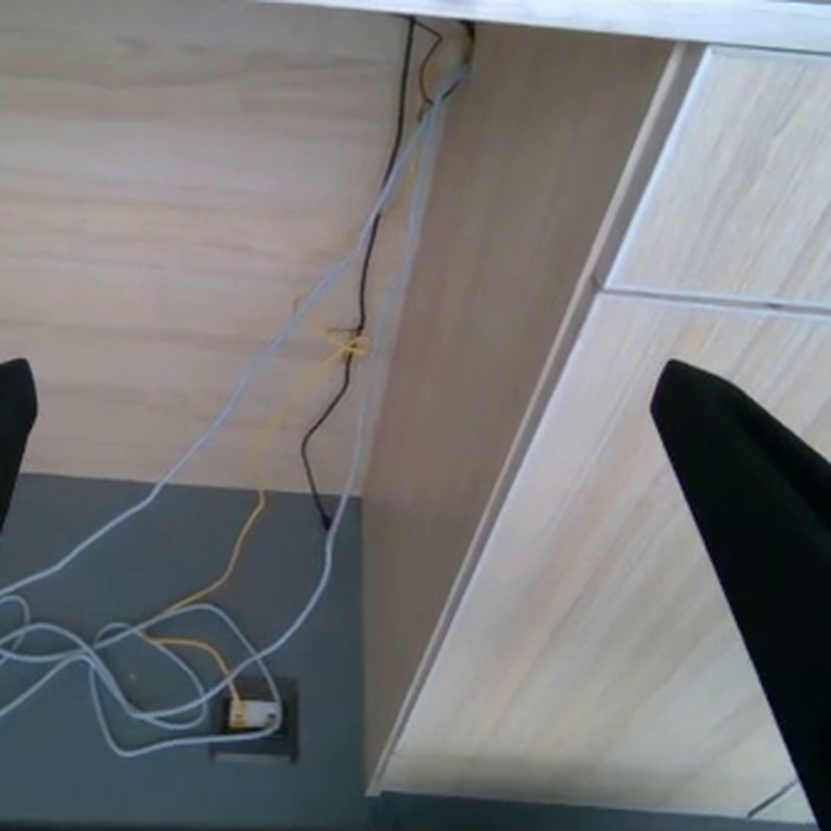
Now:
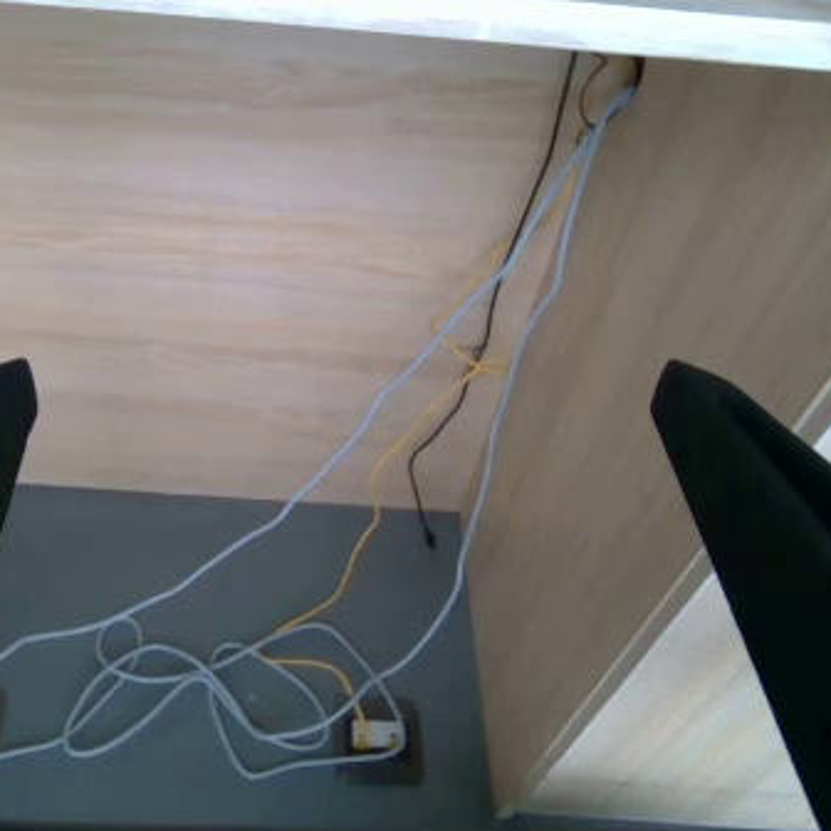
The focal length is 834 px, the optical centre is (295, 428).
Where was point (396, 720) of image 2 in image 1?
[274, 701]
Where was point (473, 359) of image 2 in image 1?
[343, 340]
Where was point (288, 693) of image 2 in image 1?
[167, 673]
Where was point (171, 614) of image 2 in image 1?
[53, 593]
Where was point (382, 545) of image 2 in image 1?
[270, 528]
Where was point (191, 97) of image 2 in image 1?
[42, 75]
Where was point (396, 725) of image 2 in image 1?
[274, 706]
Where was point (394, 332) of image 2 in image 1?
[272, 314]
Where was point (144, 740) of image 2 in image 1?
[22, 718]
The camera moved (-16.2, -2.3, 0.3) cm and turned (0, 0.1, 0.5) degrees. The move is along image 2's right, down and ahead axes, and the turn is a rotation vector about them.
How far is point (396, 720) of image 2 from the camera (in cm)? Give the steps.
In image 1: (274, 701)
Lens distortion: small
With the camera's turn undone = (274, 701) rotated by (0, -0.1, -0.5) degrees = (275, 701)
Parallax in x = 275 - 396 = -121 px
Pixels from centre = 275 - 295 = -20 px
Depth = (focal length * move right - pixels from centre * move ahead) / parallax = (834 * (-16.2) - (-20) * 0.3) / (-121) = (-13510.8 - (-6)) / (-121) = -13504.8 / (-121) = 111.6 cm
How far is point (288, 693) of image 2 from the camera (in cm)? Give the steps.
In image 1: (167, 673)
Lens distortion: small
With the camera's turn undone = (167, 673) rotated by (0, -0.1, -0.5) degrees = (168, 674)
Parallax in x = 168 - 288 = -120 px
Pixels from centre = 168 - 295 = -127 px
Depth = (focal length * move right - pixels from centre * move ahead) / parallax = (834 * (-16.2) - (-127) * 0.3) / (-120) = (-13510.8 - (-38.1)) / (-120) = -13472.7 / (-120) = 112.3 cm
